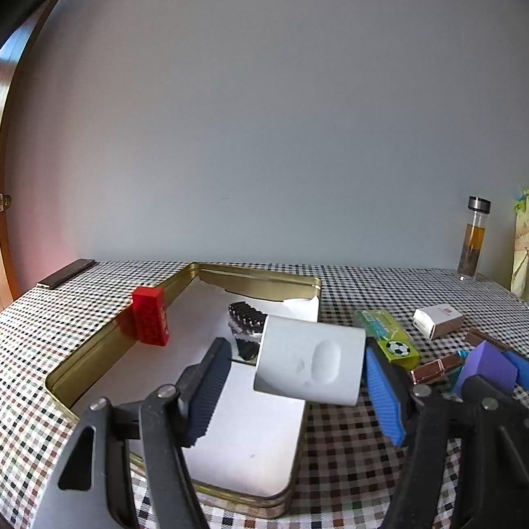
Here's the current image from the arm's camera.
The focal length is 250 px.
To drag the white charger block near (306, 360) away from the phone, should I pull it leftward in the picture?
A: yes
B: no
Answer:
B
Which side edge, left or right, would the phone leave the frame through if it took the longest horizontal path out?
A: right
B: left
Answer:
A
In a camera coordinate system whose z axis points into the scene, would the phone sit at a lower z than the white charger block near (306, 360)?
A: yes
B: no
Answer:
B
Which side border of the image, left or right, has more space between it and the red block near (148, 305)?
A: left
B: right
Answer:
B
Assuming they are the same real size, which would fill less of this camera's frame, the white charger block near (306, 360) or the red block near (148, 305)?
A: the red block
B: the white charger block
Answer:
A
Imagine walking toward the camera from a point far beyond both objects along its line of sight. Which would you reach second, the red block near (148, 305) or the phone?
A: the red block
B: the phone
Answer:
A
